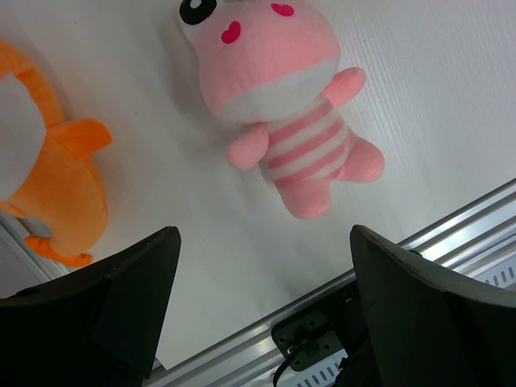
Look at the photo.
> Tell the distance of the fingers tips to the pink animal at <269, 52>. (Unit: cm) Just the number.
12.9
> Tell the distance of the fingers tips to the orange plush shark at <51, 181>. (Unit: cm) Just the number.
18.0
